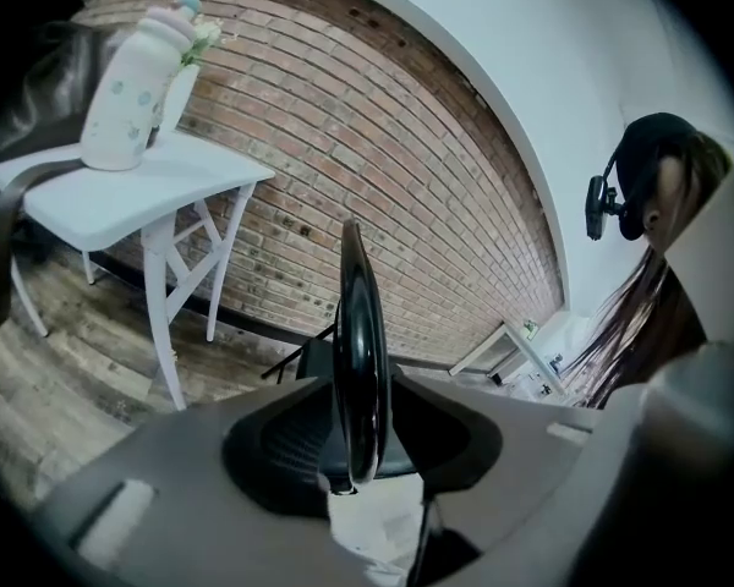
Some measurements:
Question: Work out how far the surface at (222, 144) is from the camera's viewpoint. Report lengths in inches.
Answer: About 15.0 in from the camera.

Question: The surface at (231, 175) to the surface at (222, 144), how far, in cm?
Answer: About 36.4 cm.

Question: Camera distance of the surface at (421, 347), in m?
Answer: Around 1.321 m.

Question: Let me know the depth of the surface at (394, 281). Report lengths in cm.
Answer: Maybe 87.9 cm.

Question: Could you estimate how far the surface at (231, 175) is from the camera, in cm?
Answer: About 24.3 cm from the camera.

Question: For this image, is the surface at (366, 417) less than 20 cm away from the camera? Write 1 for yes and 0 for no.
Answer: 1

